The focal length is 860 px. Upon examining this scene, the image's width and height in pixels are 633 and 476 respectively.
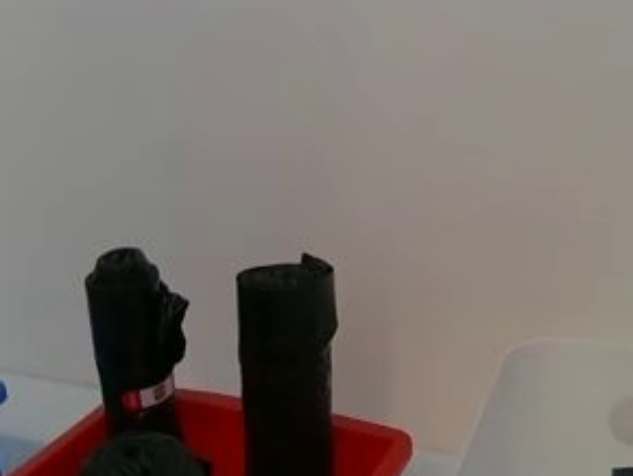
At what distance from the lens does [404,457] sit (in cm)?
43.2

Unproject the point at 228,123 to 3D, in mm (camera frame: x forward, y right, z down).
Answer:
(552, -54, -72)

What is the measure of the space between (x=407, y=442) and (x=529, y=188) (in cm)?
16.0

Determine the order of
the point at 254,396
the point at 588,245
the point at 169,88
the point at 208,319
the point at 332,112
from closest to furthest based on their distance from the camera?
the point at 254,396
the point at 588,245
the point at 332,112
the point at 169,88
the point at 208,319

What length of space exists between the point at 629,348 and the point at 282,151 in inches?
9.45

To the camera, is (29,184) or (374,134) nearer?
(374,134)

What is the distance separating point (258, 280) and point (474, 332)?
174 millimetres

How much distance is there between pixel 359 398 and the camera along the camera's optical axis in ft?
1.895

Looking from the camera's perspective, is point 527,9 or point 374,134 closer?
point 527,9

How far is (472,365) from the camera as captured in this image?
1.765ft

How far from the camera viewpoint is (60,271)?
0.642 meters

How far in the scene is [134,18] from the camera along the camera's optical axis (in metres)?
0.554

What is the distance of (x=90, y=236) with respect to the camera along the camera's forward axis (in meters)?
0.621

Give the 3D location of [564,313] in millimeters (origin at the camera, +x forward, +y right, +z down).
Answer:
(502, 149, 45)

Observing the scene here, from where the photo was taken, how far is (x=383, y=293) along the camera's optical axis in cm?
54.6

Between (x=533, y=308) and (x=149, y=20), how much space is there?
0.297 metres

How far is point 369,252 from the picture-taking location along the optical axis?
0.541 metres

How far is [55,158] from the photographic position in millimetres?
612

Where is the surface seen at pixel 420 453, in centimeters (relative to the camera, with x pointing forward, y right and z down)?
(56.8, 7.0, 14.3)

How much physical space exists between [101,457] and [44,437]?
0.359m

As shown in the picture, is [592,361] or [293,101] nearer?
[592,361]

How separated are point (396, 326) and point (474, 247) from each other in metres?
0.077

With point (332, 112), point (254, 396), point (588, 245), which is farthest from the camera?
point (332, 112)
